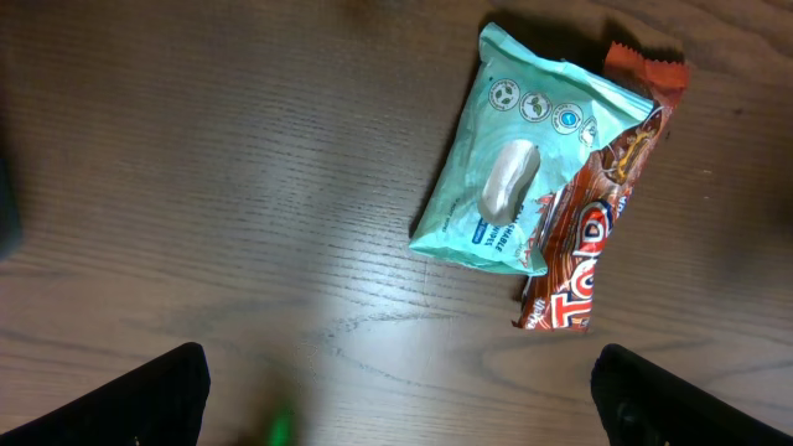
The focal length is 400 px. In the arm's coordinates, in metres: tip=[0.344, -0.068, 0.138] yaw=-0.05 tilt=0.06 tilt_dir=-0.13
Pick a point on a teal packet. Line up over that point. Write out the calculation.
Teal packet: pixel (547, 112)
Going straight down, the gripper lands at: (381, 166)
Error right in the picture ~ 0.073 m
Error up in the picture ~ 0.038 m
Picture right, in the arm's axes = (cos(yaw), sin(yaw)) = (cos(-0.05), sin(-0.05)) = (0.999, -0.050)
Picture up, in the arm's axes = (-sin(yaw), cos(yaw)) = (0.050, 0.999)
Move = error right * picture right + error up * picture up = 0.073 * (0.999, -0.050) + 0.038 * (0.050, 0.999) = (0.075, 0.034) m
Target = tip + move = (0.344, -0.068) + (0.075, 0.034) = (0.419, -0.034) m
Length of the move = sqrt(0.075**2 + 0.034**2) = 0.082 m
Already lined up (within 0.02 m)? 0.082 >= 0.02, so no
